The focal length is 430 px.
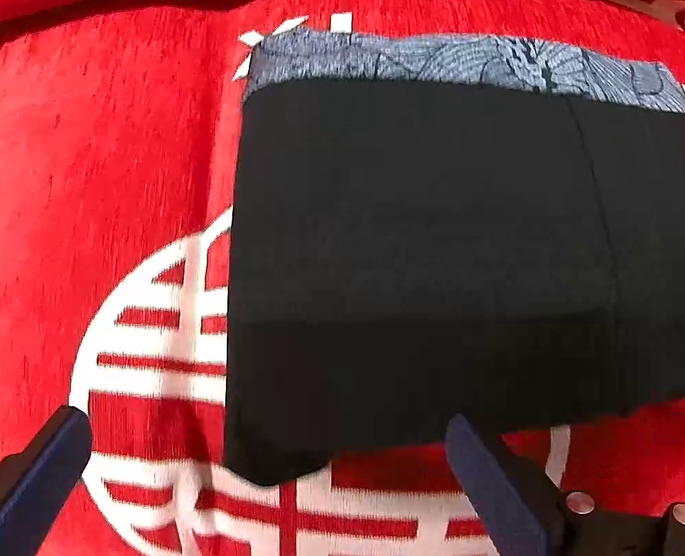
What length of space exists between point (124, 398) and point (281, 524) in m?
0.120

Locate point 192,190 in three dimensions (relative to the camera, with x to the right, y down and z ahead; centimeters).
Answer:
(-10.0, -6.0, 27.3)

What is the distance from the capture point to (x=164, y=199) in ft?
0.857

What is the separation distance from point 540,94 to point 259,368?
7.31 inches

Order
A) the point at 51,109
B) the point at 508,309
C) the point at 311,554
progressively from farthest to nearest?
the point at 51,109 > the point at 311,554 > the point at 508,309

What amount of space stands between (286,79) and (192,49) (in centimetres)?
18.5

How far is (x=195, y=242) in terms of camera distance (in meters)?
0.265

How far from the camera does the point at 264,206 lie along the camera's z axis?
0.558ft

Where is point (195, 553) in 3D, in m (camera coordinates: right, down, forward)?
(-0.089, 0.185, 0.228)

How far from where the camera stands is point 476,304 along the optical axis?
15.9 centimetres

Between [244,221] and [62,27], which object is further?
[62,27]

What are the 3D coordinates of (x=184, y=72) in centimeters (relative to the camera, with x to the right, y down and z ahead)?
(-11.8, -16.5, 29.2)

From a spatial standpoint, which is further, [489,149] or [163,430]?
[163,430]

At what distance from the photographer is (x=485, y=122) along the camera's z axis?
178 mm

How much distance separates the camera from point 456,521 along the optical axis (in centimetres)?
20.9

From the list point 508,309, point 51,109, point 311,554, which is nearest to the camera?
point 508,309

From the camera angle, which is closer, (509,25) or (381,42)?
(381,42)

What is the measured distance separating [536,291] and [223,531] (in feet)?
0.731

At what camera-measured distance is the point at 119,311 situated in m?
0.234

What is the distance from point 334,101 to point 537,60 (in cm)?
11.5

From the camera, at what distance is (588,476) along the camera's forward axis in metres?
0.210

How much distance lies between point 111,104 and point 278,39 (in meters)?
0.162

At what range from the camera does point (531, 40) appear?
0.188 m
